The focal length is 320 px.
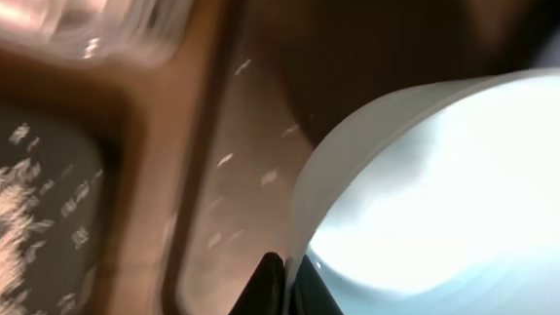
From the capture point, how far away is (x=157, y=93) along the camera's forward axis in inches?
7.59

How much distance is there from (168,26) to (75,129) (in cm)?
8.4

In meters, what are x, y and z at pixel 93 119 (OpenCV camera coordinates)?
(-0.113, -0.023, 0.192)

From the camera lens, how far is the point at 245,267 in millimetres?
209

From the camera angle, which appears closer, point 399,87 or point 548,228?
point 548,228

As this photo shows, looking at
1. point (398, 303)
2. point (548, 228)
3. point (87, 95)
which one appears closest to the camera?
point (548, 228)

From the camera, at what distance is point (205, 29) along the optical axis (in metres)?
0.190

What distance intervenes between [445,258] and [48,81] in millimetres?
235

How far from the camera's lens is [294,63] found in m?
0.196

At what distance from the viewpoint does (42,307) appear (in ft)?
0.666

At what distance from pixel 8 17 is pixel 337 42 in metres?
0.194

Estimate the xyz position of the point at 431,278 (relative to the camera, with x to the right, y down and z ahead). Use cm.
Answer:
(6.8, 5.4, 14.1)

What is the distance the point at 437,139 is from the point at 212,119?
0.419 ft

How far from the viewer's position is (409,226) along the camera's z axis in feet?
0.453

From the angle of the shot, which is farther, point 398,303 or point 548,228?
point 398,303

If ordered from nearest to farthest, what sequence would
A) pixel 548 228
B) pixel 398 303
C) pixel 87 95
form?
pixel 548 228, pixel 398 303, pixel 87 95

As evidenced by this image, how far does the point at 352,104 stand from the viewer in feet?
0.662

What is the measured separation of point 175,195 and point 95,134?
6.1 cm

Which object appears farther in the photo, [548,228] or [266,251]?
[266,251]

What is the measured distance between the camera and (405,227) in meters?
0.138

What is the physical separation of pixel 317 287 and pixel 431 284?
9.5cm

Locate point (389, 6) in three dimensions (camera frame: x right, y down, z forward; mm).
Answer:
(68, -95, 197)

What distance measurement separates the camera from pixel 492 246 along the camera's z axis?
0.431ft
